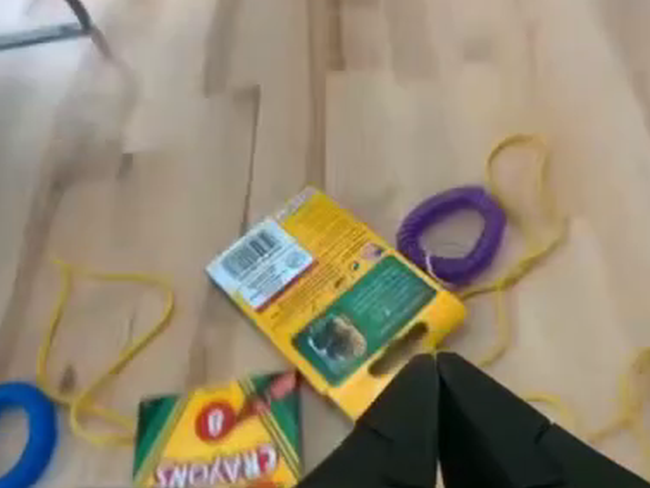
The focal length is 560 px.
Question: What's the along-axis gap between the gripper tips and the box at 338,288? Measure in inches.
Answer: 5.7 inches forward.

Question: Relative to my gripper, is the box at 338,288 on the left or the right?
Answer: Pretty sure it's left.

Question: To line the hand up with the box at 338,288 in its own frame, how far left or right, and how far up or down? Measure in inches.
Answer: Go 1.3 inches left and 1.5 inches down.

